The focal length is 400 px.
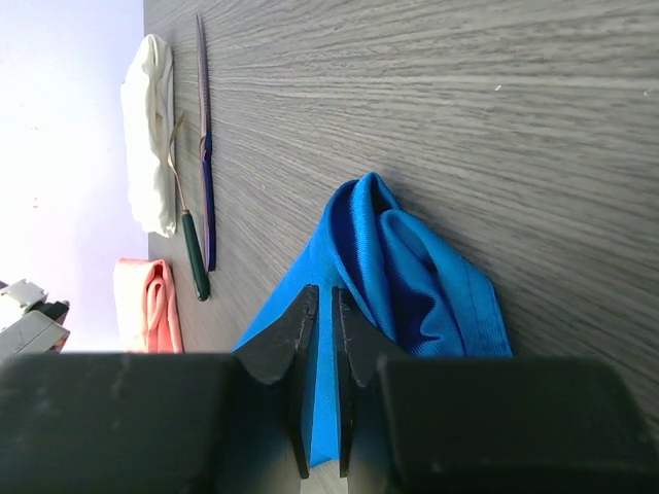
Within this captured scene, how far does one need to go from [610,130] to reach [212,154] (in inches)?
11.69

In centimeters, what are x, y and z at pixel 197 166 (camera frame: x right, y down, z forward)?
(-12.5, -7.5, 37.6)

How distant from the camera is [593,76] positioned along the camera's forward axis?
0.273ft

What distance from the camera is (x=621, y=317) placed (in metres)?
0.082

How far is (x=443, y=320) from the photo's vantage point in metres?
0.113

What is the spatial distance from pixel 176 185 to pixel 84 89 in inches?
13.90

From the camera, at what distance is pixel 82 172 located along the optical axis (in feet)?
2.275

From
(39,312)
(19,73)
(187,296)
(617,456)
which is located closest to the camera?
(617,456)

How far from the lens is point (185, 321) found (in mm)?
478

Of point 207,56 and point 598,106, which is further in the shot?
point 207,56

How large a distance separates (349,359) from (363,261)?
0.155 feet

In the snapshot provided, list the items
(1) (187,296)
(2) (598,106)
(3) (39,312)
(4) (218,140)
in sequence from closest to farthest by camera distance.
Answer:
(2) (598,106) < (3) (39,312) < (4) (218,140) < (1) (187,296)

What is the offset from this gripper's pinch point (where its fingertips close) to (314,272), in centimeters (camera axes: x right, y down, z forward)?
(-0.3, -0.8, 0.4)

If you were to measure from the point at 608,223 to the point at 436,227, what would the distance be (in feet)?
0.160

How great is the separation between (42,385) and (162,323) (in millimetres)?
524

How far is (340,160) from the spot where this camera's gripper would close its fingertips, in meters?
0.057

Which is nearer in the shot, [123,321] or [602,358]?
[602,358]

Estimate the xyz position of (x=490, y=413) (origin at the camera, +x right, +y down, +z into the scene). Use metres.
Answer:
(0.013, 0.013, 0.032)

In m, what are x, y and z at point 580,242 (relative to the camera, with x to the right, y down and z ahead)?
(0.055, -0.001, 0.088)

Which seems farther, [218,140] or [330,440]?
[218,140]

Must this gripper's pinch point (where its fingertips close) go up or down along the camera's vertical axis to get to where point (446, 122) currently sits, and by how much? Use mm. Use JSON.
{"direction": "up", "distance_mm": 54}

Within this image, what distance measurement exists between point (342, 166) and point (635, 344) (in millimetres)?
116

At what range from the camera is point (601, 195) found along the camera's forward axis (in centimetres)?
8.3

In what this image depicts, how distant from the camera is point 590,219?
0.085 meters

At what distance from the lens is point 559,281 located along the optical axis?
92 millimetres

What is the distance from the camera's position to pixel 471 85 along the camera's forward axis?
0.359 feet

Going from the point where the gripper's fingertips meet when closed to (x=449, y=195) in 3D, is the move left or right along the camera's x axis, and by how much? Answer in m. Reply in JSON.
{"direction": "right", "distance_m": 0.038}
